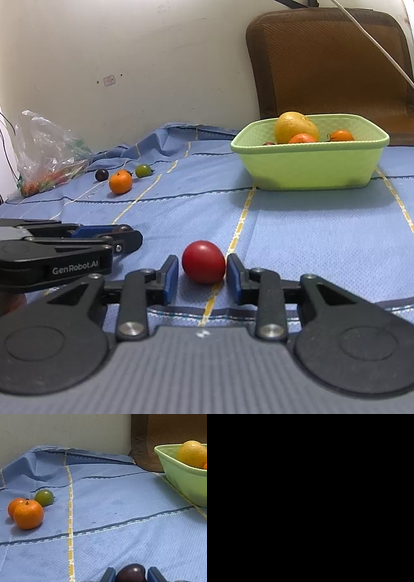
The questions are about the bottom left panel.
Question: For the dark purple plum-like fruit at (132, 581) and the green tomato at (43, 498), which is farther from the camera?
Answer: The green tomato, it's more distant.

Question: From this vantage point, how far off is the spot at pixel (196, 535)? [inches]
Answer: It's about 7.9 inches away.

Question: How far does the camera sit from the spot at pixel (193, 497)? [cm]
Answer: Approximately 25.7 centimeters.

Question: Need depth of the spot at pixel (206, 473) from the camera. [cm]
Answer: 21.5 centimeters.

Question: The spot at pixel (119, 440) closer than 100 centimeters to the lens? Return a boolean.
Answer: true

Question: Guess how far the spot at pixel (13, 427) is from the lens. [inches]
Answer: Around 16.8 inches.

